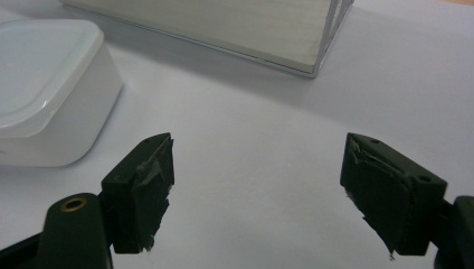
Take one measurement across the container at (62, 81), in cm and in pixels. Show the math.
Physical size ≈ 13.0 cm
Edges: (60, 20), (60, 165)
Size in the image = 165 − 20 = 145 px
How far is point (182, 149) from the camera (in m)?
0.208
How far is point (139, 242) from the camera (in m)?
0.068
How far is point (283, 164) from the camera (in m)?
0.195
